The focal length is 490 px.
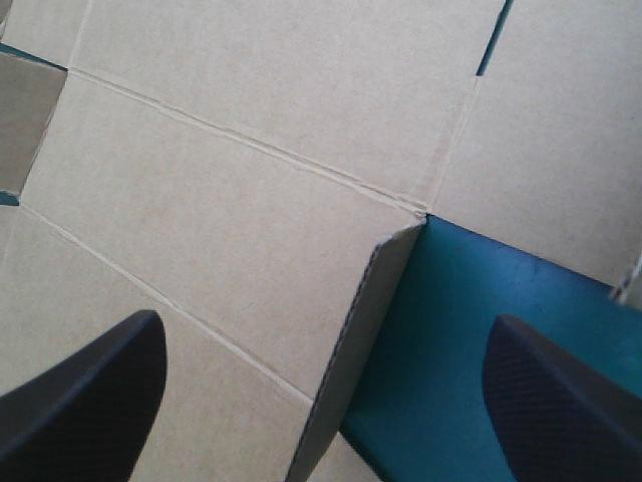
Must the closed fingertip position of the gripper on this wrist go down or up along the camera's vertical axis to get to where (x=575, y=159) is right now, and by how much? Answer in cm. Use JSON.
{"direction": "up", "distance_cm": 5.4}

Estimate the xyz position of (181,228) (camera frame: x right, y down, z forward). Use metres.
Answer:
(-0.077, 0.006, 0.275)

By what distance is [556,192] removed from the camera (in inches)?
7.25

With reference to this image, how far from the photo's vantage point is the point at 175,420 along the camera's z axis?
0.263 m

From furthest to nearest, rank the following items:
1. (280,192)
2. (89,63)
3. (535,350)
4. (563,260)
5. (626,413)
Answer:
(89,63) → (280,192) → (563,260) → (535,350) → (626,413)

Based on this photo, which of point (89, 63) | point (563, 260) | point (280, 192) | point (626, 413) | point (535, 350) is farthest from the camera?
point (89, 63)

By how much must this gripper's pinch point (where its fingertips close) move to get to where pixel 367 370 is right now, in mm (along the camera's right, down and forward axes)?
(19, 34, 92)

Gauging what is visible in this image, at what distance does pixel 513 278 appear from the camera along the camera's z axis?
0.620ft

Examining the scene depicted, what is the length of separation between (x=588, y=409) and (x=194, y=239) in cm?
22.1

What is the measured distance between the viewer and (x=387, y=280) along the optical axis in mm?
187

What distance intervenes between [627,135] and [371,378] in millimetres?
135

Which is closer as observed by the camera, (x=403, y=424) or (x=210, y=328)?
(x=403, y=424)

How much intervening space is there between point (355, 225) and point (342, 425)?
87 millimetres

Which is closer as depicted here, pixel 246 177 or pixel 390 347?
pixel 390 347

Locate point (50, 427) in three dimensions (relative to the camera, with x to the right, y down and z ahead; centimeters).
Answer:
(-4.0, 3.1, 7.4)

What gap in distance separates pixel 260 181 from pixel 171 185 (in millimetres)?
62

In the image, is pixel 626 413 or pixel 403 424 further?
pixel 403 424

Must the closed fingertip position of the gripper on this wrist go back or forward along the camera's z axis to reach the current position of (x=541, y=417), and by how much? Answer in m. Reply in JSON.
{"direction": "back", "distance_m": 0.027}

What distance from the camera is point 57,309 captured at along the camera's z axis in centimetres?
32.1

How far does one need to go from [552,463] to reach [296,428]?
15.5cm

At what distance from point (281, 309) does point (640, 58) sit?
0.176 m

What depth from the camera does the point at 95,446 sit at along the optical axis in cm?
8.9

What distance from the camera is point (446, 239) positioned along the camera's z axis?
20.3 cm

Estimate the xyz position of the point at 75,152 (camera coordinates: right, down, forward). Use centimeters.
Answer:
(-16.1, -4.3, 32.9)

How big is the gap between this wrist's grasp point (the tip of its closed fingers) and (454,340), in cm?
9.3

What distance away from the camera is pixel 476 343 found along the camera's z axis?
19.3 cm

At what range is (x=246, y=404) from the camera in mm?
242
